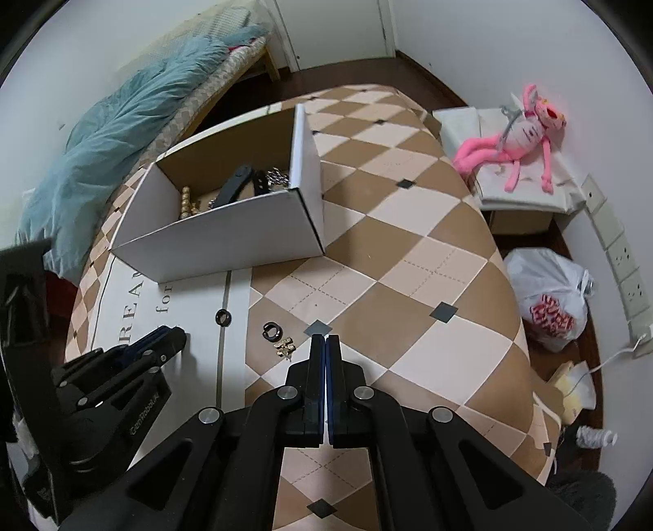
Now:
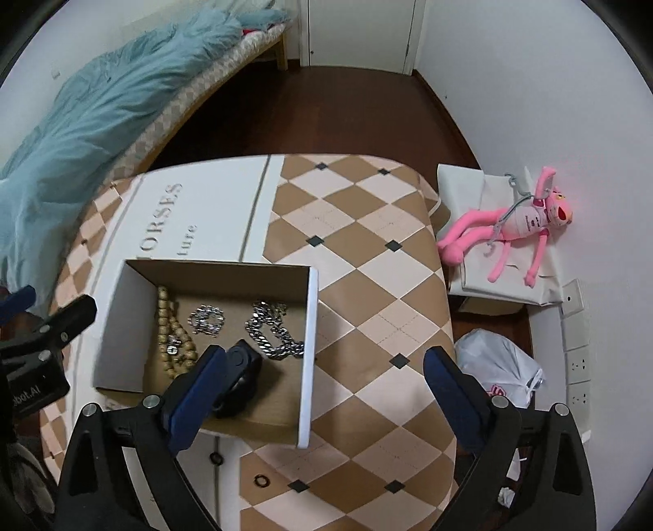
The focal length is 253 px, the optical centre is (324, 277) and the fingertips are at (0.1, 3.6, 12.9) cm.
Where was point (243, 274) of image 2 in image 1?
[244, 136]
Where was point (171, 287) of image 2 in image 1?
[193, 189]
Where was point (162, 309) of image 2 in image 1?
[184, 200]
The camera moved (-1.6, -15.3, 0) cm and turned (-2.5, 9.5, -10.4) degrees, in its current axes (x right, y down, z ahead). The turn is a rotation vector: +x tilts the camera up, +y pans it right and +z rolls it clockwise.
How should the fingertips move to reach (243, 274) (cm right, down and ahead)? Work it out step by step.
Match in image 1: (244, 136)
Lens distortion: too large to triangulate
Estimated depth ~ 18.1 cm
Right of the camera ~ -6.0 cm
Down from the camera ~ -0.3 cm
Offset = (right, down, depth) - fingertips = (-6.0, -0.3, 18.1) - (0.1, 3.6, 12.9) = (-6.1, -3.9, 5.2) cm
Would closing now pinch that exact spot? no
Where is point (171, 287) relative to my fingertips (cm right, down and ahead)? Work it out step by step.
Match in image 1: (193, 189)
Lens distortion: too large to triangulate
Estimated depth ~ 21.5 cm
Right of the camera ~ -15.0 cm
Down from the camera ~ 0.9 cm
Offset = (right, down, depth) - fingertips = (-15.0, 0.9, 21.5) - (0.1, 3.6, 12.9) = (-15.1, -2.7, 8.6) cm
Would closing now pinch that exact spot? no
